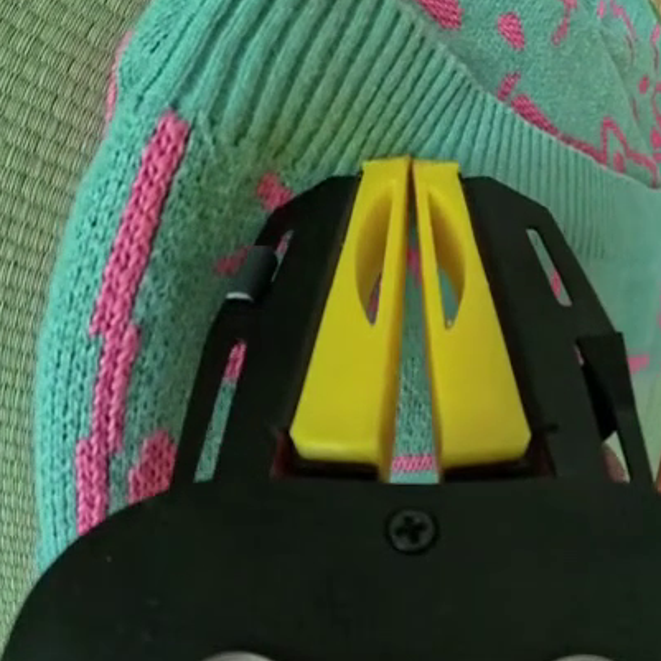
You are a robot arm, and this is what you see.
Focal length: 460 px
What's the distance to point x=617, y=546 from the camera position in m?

About 0.050 m

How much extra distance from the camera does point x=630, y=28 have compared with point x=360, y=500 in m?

About 0.219 m

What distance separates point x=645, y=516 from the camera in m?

About 0.051 m

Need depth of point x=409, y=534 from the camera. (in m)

About 0.059 m

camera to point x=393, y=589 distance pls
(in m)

About 0.052 m

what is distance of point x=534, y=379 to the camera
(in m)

About 0.072 m

